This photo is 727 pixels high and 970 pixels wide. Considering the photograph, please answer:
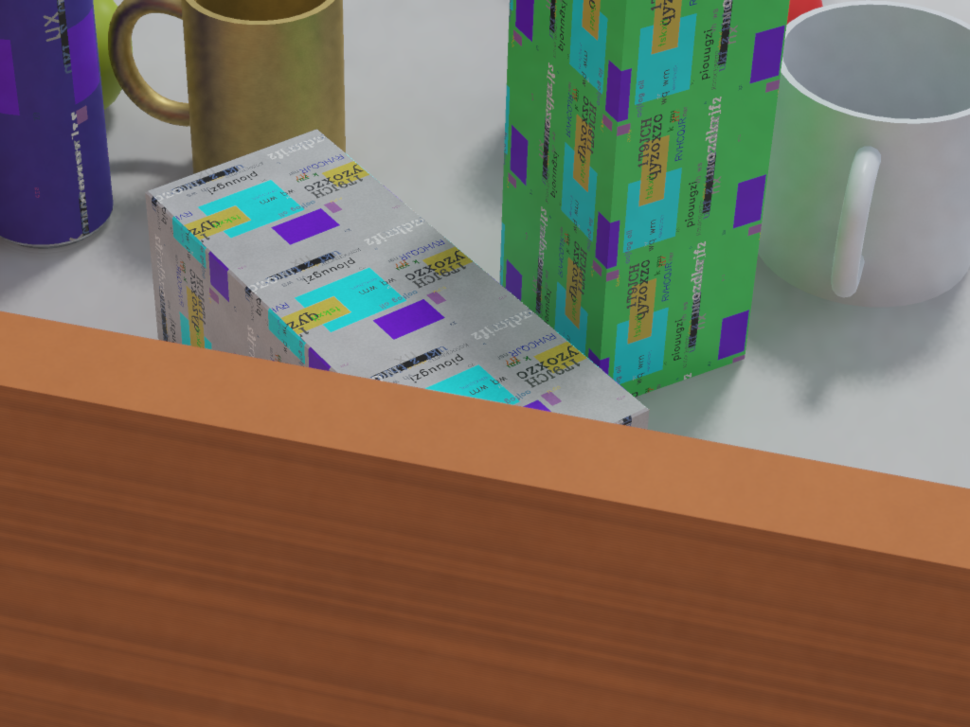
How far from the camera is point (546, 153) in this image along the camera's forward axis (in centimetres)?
81.3

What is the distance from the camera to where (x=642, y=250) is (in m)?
0.801

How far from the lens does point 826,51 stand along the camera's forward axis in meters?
0.916

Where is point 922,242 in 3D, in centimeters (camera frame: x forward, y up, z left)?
(87.6, 4.7, -17.2)

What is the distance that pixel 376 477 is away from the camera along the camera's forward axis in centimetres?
39.1

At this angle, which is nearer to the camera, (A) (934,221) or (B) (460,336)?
(B) (460,336)

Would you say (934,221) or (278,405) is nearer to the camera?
(278,405)

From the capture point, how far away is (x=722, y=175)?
0.799 metres

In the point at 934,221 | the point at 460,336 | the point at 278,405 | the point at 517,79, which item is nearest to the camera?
the point at 278,405

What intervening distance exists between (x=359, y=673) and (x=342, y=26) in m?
0.524

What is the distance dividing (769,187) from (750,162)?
9.6 centimetres

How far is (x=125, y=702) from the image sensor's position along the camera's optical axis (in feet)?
1.469

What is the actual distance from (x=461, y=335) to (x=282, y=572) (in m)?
0.352

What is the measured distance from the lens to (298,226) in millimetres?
807

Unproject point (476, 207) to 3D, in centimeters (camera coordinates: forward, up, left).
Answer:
(94.0, 6.6, 0.4)

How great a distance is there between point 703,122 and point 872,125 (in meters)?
0.094

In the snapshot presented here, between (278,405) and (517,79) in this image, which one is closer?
(278,405)

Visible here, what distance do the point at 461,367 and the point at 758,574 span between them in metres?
0.370

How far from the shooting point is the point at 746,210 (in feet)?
2.677

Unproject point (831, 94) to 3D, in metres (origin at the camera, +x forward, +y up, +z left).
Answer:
(0.931, 0.112, -0.144)

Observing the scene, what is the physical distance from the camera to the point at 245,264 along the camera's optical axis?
788mm

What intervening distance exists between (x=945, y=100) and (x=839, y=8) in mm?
60

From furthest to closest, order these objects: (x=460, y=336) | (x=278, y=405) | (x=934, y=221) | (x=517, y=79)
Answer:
1. (x=934, y=221)
2. (x=517, y=79)
3. (x=460, y=336)
4. (x=278, y=405)
